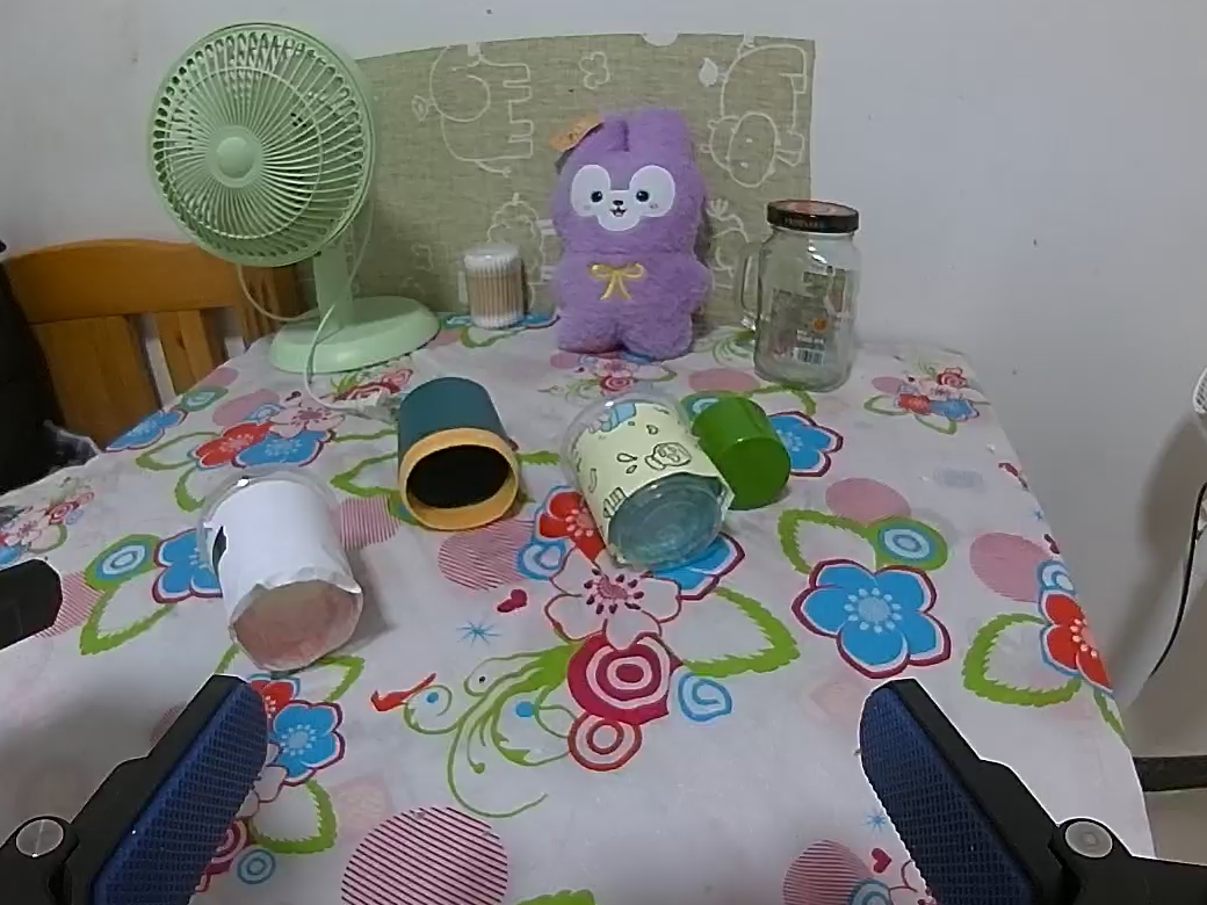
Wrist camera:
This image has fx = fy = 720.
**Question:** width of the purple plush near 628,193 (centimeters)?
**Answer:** 11.9 cm.

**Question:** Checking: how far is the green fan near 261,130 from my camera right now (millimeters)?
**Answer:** 478 mm.

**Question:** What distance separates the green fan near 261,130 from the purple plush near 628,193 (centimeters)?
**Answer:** 30.8 cm.

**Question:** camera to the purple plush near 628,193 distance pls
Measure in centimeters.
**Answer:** 56.9 cm.

